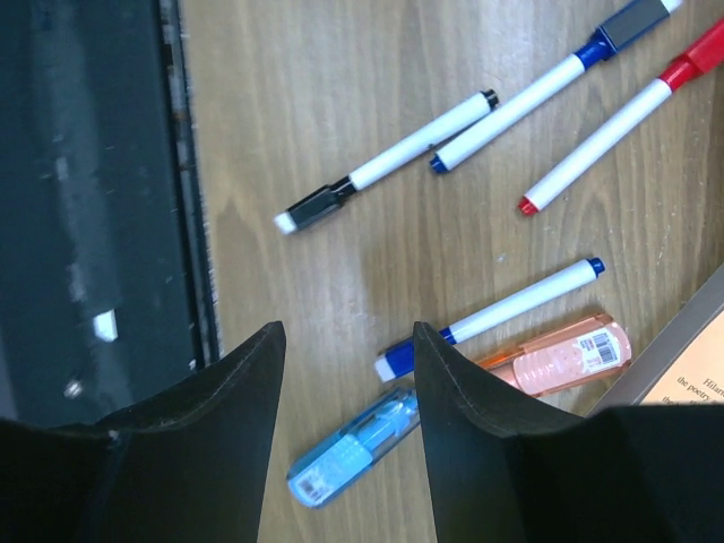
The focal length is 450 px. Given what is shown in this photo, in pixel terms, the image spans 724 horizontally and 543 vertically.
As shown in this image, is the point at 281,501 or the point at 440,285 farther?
the point at 281,501

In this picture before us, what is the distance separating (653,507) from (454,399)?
5.3cm

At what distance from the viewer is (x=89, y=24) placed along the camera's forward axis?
0.22 metres

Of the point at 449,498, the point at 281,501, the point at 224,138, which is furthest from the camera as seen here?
the point at 281,501

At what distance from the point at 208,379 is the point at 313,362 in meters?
0.14

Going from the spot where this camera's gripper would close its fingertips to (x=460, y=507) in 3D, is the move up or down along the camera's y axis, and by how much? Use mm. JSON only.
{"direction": "down", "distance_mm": 20}

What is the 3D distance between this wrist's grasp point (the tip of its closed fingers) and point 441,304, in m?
0.08

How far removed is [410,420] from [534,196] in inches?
4.66

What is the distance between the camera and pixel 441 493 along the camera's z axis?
0.09 metres

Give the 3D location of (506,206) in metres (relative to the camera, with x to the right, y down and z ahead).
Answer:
(0.064, -0.030, 0.200)

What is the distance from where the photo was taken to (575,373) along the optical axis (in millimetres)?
193

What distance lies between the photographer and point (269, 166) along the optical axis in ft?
0.71

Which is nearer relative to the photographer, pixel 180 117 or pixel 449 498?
pixel 449 498

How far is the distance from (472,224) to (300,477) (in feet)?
0.50

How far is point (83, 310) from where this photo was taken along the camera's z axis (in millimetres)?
248

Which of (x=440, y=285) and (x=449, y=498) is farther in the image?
(x=440, y=285)

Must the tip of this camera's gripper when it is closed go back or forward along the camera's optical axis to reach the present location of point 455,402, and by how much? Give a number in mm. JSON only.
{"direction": "back", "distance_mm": 68}

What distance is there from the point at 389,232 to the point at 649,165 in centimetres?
11.5

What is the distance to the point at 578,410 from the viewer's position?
208mm

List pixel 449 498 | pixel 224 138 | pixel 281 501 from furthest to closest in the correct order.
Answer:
pixel 281 501 > pixel 224 138 > pixel 449 498

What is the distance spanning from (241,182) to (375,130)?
0.07m

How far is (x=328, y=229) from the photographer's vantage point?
21.6 cm

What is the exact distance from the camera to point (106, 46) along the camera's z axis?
221 mm

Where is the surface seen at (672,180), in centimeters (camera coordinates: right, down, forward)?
(13.0, -4.0, 18.6)

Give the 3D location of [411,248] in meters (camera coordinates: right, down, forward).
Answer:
(0.022, -0.012, 0.211)

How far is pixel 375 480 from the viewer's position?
0.771ft

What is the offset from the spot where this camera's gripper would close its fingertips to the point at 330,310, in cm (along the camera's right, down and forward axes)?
(-1.1, -0.1, 7.4)
